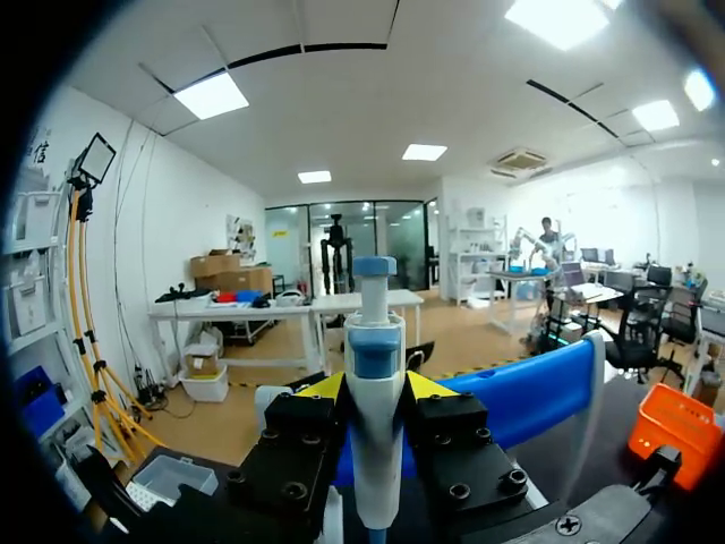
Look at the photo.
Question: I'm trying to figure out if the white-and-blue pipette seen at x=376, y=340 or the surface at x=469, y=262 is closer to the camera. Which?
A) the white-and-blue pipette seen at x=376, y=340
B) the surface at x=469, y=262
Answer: A) the white-and-blue pipette seen at x=376, y=340

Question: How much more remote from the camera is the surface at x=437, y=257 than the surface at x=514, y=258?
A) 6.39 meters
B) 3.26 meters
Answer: B) 3.26 meters

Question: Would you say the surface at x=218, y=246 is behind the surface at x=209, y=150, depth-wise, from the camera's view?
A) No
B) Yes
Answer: B) Yes

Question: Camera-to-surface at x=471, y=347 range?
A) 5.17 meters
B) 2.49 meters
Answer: B) 2.49 meters

